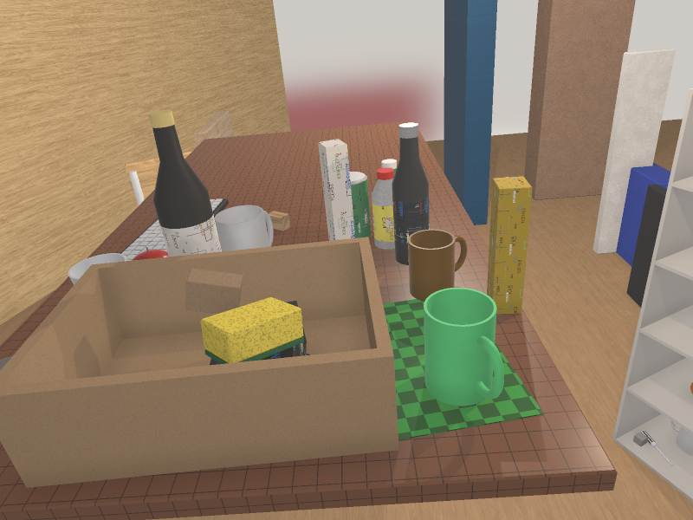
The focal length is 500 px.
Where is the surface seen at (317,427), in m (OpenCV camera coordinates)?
(-0.028, 0.164, 0.491)

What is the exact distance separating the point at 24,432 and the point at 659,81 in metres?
2.694

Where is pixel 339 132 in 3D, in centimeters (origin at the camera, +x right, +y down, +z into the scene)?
(-2.6, -44.9, 176.2)

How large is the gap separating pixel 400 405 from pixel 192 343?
0.311 meters

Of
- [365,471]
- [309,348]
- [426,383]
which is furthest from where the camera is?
[309,348]

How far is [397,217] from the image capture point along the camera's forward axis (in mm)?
830

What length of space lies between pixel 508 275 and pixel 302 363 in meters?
0.347

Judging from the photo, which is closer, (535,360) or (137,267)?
(535,360)

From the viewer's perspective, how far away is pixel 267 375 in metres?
0.459

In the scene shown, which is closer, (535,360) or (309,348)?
(535,360)

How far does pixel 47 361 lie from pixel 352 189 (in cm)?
54.5

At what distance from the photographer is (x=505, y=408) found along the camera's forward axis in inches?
21.58

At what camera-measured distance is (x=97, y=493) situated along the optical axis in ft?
1.632

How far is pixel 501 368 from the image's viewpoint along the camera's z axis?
1.629 feet

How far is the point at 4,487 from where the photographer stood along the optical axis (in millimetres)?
514

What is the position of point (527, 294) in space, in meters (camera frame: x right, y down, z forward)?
(0.868, 0.164, 2.412)

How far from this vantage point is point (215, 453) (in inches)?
19.70

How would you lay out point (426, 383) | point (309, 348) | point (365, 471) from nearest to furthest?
point (365, 471) → point (426, 383) → point (309, 348)

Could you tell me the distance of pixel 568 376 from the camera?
1.890 meters

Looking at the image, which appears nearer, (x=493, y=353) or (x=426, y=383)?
(x=493, y=353)

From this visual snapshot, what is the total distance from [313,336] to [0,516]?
38.4cm

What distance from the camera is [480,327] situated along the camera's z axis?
0.511 meters
